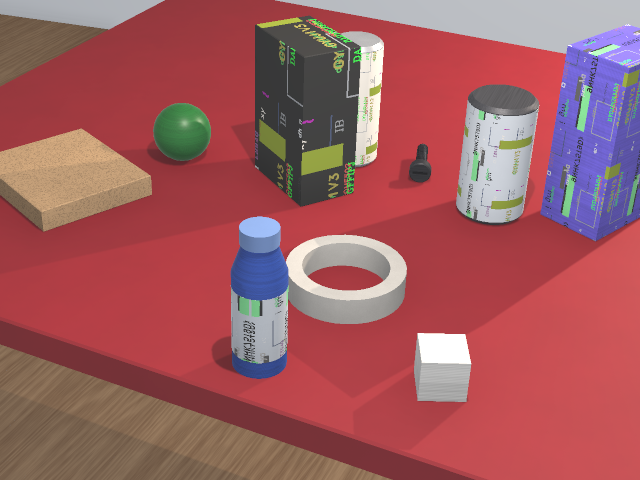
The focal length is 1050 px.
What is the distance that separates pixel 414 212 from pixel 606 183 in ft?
0.608

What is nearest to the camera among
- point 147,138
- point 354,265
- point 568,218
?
point 354,265

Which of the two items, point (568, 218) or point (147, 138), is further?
point (147, 138)

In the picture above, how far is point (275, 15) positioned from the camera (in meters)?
1.514

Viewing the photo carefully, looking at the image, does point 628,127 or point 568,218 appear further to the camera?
point 568,218

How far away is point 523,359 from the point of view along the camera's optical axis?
0.837 meters

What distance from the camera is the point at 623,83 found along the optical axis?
91.6 centimetres

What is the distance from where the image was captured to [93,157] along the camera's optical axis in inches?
41.93

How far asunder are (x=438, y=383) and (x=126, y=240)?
346 mm

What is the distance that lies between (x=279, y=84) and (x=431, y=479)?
43.4 cm

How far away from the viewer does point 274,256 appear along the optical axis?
2.501 feet

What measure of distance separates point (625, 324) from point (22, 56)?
127.43 inches

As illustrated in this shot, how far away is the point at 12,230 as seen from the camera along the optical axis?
0.982 metres

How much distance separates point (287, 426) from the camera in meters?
0.778

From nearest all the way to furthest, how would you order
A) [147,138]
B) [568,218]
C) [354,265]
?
[354,265] < [568,218] < [147,138]

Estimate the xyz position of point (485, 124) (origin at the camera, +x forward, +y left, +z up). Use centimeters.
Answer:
(96.6, -15.2, 10.6)

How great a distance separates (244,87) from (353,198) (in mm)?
301

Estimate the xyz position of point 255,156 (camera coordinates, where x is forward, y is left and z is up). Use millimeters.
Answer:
(1099, 67, 87)

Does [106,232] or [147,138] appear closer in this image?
[106,232]

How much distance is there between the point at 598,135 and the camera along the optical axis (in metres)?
0.954

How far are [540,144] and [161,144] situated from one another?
0.420 metres

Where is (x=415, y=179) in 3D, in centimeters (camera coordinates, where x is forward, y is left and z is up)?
(108.7, -9.9, 6.3)

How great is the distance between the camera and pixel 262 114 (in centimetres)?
106.0
